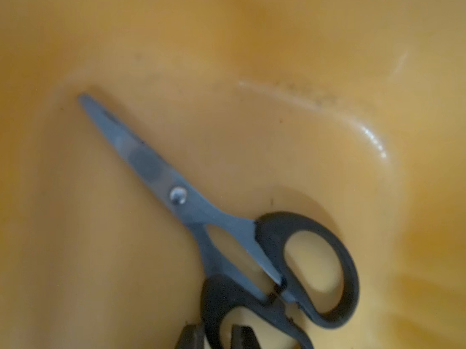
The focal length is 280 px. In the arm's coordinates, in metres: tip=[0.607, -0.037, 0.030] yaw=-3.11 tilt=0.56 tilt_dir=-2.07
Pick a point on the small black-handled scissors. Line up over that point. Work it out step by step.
Small black-handled scissors: pixel (158, 179)
Spot straight below the gripper: (211, 330)
Error right in the image ≈ -0.018 m
Error up in the image ≈ 0.051 m
Image right, in the arm's axes = (cos(yaw), sin(yaw)) = (cos(-3.11), sin(-3.11)) = (-1.000, -0.032)
Image up, in the arm's axes = (-sin(yaw), cos(yaw)) = (0.032, -1.000)
Move = error right * image right + error up * image up = -0.018 * (-1.000, -0.032) + 0.051 * (0.032, -1.000) = (0.020, -0.050) m
Goal = tip + move = (0.607, -0.037) + (0.020, -0.050) = (0.627, -0.087) m
Length of the move = sqrt(0.020^2 + (-0.050)^2) = 0.054 m
Lined up already (within 0.02 m)? 0.054 >= 0.02, so no
